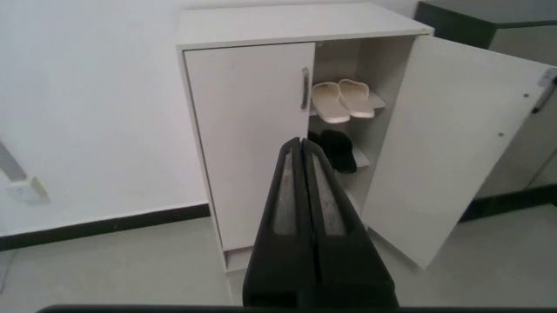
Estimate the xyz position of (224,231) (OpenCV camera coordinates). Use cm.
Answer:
(-16.7, 23.5, 92.2)

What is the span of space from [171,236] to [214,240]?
18.5 cm

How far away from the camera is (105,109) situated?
2.941ft

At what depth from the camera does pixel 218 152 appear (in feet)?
2.327

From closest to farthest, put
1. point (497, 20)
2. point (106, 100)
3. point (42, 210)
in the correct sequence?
point (497, 20) → point (106, 100) → point (42, 210)

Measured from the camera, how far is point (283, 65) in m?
0.609

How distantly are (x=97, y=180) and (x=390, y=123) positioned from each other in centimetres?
104.3

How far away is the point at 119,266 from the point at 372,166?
104.0cm

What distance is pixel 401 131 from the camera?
0.791 m

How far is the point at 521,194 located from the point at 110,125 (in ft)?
5.749

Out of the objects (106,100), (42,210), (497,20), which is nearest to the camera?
(497,20)

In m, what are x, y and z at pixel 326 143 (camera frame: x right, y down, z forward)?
(0.180, -0.059, 1.013)

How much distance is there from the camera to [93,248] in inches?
45.80

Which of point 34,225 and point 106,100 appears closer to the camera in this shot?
point 106,100

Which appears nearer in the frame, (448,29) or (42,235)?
(448,29)

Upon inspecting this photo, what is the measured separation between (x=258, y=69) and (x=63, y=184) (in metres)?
0.906

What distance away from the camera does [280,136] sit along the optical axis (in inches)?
28.59

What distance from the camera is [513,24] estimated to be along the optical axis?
69.4 cm

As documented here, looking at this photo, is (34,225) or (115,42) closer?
(115,42)

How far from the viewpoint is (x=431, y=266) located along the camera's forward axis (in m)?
1.125

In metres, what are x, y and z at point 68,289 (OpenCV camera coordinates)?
(-0.773, 0.486, 1.043)

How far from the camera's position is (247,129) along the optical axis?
68.8cm

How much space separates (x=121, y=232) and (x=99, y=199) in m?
0.195
